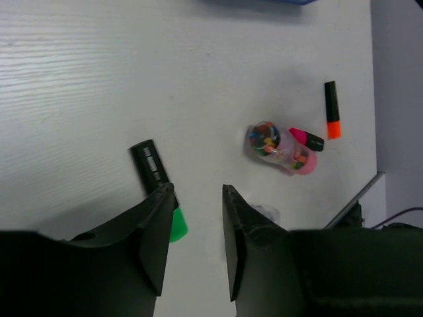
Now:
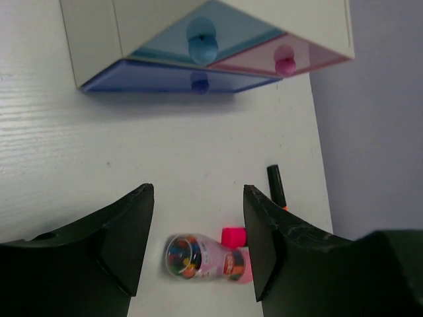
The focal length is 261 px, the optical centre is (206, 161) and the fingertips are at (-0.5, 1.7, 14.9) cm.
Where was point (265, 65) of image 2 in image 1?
out of view
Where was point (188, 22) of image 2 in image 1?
out of view
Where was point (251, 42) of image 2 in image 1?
out of view
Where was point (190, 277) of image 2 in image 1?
[269, 153]
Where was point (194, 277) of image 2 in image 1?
[272, 153]
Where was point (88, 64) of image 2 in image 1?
out of view
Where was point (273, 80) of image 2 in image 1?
out of view
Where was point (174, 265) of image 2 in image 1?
[256, 144]
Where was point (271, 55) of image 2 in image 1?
out of view
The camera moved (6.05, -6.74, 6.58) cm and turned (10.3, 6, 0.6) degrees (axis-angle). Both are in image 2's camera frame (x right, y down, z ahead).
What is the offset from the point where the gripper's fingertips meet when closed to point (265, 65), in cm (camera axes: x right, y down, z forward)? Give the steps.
Same point in image 1: out of view, so can't triangulate
Depth by eye ≈ 25.1 cm
Right of the camera = (x - centre x) × depth / focal length = (265 - 206) × 25.1 / 261 = 5.7 cm
Down from the camera = (y - centre y) × depth / focal length = (65 - 161) × 25.1 / 261 = -9.2 cm
Offset = (right, down, depth) - fingertips = (5.7, -9.2, 25.1) - (-0.5, 1.7, 14.9) = (6.2, -10.9, 10.2) cm
Between the fingers? no
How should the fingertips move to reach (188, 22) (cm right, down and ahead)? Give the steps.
Same point in image 1: out of view, so can't triangulate
Depth by eye ≈ 13.7 cm
Right of the camera = (x - centre x) × depth / focal length = (188 - 206) × 13.7 / 261 = -0.9 cm
Down from the camera = (y - centre y) × depth / focal length = (22 - 161) × 13.7 / 261 = -7.3 cm
Offset = (right, down, depth) - fingertips = (-0.9, -7.3, 13.7) - (-0.5, 1.7, 14.9) = (-0.4, -9.0, -1.2) cm
Between the fingers? no
